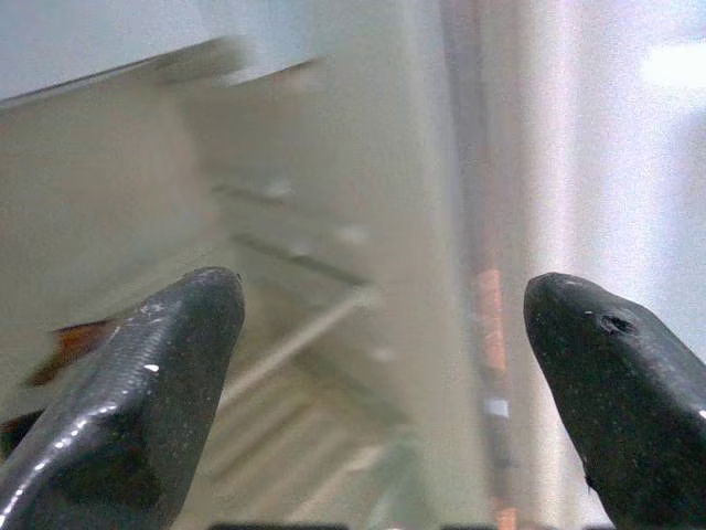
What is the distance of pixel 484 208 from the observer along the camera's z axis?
0.25m

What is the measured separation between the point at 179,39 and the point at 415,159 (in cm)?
14.7

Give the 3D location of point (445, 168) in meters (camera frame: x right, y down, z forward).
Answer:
(0.052, -0.055, 0.260)

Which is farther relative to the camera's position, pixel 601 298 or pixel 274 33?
pixel 274 33

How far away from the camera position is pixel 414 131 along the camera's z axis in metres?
0.26

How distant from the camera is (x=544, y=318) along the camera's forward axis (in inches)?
3.61

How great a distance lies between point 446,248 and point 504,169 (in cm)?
8.2

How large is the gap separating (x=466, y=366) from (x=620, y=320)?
0.960ft

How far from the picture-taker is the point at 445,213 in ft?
0.91

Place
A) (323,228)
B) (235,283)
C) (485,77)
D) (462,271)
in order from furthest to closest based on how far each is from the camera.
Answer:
(323,228)
(462,271)
(485,77)
(235,283)

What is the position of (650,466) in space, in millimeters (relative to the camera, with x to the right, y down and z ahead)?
(41, 29, 62)

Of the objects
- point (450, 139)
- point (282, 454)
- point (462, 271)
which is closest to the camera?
point (450, 139)

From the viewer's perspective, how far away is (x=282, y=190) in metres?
0.40

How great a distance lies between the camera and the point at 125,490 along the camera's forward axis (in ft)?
0.19

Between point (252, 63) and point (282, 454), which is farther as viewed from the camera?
point (282, 454)

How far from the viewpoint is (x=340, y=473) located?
0.44 metres

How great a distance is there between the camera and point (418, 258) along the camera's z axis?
0.32 m

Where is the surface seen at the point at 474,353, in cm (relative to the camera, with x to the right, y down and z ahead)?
(9.1, 6.9, 33.9)

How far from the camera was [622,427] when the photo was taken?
0.221 ft

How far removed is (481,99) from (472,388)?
0.23 meters

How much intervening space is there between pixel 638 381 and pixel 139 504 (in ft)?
0.24

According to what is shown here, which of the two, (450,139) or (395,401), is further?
(395,401)

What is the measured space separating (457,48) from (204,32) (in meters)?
0.14
